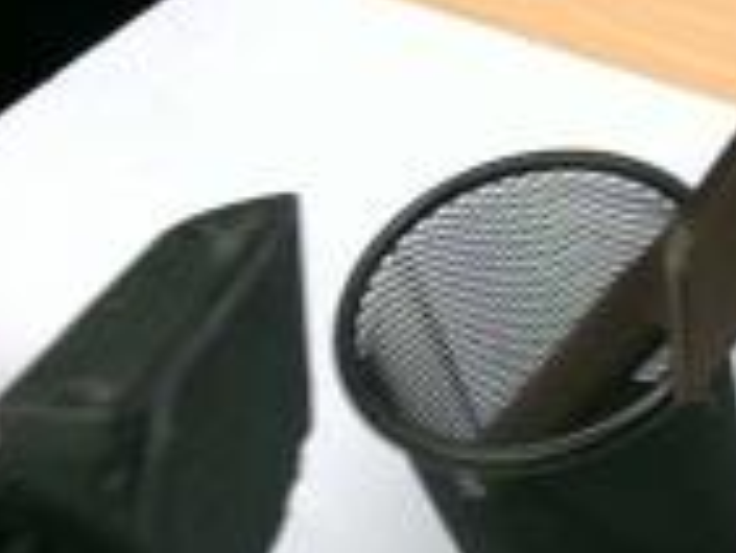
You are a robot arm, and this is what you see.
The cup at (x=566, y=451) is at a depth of 8.6 inches.
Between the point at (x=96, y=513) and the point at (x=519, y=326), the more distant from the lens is the point at (x=519, y=326).
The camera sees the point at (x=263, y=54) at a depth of 20.6 inches.
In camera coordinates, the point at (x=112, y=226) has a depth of 18.6 inches.
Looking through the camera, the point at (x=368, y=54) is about 19.7 inches away.
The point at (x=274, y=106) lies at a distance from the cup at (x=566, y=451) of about 12.0 inches.
